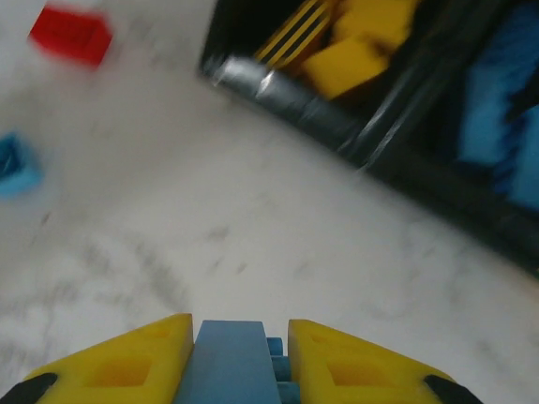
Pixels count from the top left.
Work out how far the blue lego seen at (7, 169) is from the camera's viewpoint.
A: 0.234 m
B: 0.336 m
A
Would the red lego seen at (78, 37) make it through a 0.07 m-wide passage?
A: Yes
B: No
A
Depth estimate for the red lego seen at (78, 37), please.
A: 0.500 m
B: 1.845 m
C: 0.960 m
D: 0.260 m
D
